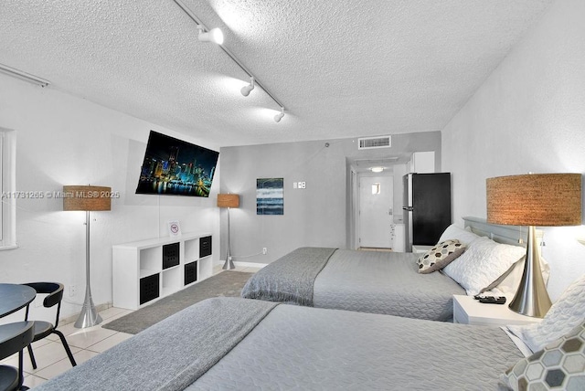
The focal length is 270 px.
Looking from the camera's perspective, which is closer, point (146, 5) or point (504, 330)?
point (504, 330)

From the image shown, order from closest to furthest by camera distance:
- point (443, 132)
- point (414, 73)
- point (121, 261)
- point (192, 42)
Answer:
point (192, 42) → point (414, 73) → point (121, 261) → point (443, 132)

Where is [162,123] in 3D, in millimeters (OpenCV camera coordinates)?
(-1991, -1097, 4156)

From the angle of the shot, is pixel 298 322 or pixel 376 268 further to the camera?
pixel 376 268

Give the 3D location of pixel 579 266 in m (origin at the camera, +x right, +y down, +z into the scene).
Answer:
(1.56, 0.39, 1.48)

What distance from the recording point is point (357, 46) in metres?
2.09

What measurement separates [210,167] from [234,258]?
195 cm

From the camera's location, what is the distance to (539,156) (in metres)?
1.80

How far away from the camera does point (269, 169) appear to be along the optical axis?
5.48m

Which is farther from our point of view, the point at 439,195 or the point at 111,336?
the point at 439,195

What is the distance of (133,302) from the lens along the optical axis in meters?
3.40

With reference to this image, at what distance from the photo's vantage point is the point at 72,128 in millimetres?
3078

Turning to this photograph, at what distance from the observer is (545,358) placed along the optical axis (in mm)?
808

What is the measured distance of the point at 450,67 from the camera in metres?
2.42

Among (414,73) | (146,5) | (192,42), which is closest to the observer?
(146,5)

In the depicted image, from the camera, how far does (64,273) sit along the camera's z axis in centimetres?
298

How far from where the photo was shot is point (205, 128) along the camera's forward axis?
14.5 ft

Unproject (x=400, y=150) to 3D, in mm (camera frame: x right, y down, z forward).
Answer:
(1877, -784, 4711)

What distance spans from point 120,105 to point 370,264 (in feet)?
11.5

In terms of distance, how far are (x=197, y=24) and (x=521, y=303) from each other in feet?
8.67

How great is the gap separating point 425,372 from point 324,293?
3.95 ft

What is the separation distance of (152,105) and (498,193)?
11.8 ft

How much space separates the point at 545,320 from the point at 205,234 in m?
4.46
